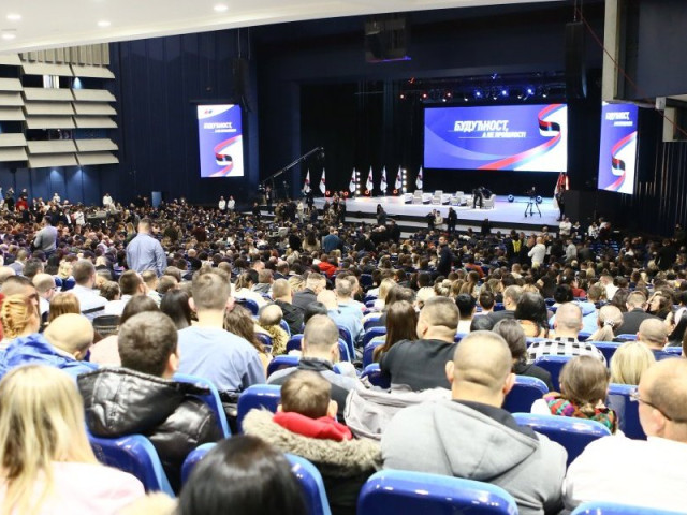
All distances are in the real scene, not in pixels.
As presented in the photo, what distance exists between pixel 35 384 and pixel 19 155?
83.2 feet

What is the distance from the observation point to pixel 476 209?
26.2 m

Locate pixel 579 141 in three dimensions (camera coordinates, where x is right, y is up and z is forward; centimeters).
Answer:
(704, 349, 2388)

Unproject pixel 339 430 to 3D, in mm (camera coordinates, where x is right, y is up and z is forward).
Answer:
(-13, -572, 2575)

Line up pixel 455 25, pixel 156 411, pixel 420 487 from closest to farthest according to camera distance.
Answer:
pixel 420 487 → pixel 156 411 → pixel 455 25

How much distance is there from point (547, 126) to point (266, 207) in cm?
977

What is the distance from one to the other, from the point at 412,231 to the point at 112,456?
21.7 m

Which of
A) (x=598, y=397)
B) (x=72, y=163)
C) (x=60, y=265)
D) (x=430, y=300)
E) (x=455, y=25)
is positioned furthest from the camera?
(x=72, y=163)

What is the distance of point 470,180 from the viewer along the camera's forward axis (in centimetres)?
2981

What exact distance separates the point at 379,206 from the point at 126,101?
11112 millimetres

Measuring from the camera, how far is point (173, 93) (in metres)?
28.2

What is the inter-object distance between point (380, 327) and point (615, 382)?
2277 millimetres

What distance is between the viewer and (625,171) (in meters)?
19.8

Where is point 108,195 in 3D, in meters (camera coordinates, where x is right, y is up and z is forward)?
(-8.06, 2.12, 26.31)

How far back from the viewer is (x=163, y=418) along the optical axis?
101 inches

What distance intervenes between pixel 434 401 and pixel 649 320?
3.06 m

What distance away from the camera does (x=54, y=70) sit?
25.6m

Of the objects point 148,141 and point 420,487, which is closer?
point 420,487

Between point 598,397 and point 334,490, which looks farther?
point 598,397

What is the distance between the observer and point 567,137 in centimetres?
2468

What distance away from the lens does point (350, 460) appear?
2.47m

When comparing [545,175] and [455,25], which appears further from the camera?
[545,175]

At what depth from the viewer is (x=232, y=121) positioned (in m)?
27.9
